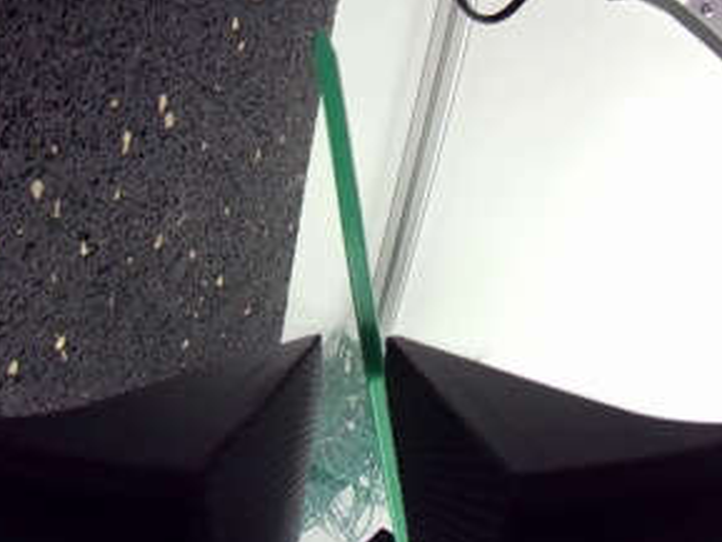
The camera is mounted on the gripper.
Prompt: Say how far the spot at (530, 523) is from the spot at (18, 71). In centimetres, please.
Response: Approximately 13.8 centimetres

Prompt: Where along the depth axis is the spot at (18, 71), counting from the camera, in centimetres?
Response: Approximately 11.4 centimetres

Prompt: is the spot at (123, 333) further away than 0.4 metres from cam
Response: No

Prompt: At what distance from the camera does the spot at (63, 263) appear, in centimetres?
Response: Approximately 15.9 centimetres

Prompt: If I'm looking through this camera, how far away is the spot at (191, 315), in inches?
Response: Approximately 10.2 inches

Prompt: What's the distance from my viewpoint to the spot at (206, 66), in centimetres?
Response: Approximately 19.3 centimetres

